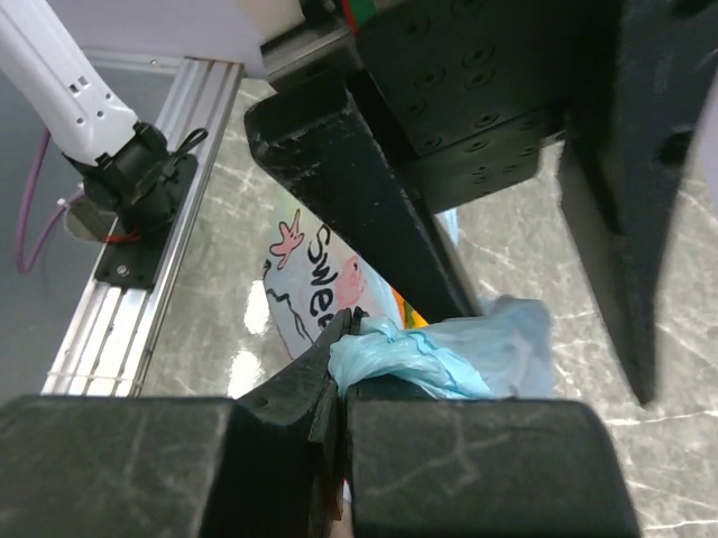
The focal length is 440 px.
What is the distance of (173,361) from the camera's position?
18.86 inches

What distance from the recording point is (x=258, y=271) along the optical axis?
0.53 m

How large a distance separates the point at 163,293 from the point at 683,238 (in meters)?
0.67

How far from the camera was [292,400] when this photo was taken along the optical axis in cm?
7.5

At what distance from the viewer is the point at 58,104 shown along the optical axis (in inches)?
14.44

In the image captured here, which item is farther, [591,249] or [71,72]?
[71,72]

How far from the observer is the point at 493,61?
0.09 meters

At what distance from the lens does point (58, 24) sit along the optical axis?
344 mm

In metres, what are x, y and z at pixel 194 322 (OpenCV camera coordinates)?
(-0.197, 0.063, 0.501)

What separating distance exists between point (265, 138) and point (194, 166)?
1.864ft

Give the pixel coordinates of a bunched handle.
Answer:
[449,349]

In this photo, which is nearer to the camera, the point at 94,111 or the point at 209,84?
the point at 94,111

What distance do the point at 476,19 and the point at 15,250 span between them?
0.63m

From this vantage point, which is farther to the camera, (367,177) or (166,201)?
(166,201)

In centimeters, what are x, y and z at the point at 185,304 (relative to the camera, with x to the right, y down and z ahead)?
(-21.1, 4.4, 51.0)

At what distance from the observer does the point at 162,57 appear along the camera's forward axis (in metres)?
0.69

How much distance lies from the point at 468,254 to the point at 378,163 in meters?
0.49

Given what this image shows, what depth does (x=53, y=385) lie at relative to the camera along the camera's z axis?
0.46 meters
